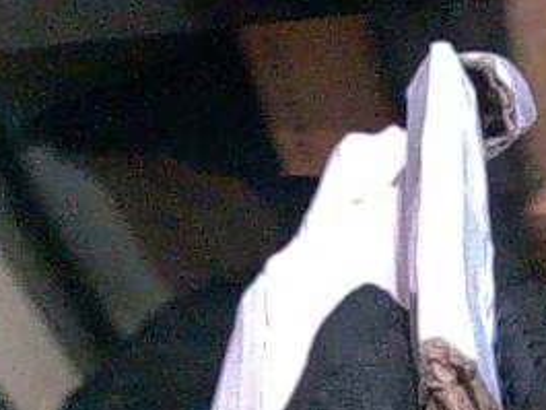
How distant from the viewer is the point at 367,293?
0.285 feet

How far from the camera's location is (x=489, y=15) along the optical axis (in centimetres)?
60.9

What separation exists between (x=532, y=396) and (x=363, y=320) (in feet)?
0.058

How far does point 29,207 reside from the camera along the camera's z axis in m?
1.094

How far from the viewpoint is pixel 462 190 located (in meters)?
0.095

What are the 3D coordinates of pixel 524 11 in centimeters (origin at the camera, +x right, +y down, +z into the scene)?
(20.6, -15.9, 67.7)

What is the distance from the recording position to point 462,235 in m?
0.088

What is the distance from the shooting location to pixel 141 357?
101.0cm

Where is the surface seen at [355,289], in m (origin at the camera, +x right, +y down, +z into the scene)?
(0.009, 0.009, 0.088)

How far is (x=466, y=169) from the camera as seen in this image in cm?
10.3

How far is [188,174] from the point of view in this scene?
3.351ft

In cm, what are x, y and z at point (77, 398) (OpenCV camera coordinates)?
(-22.1, 22.1, 98.6)

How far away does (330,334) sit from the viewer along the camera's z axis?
0.262 feet
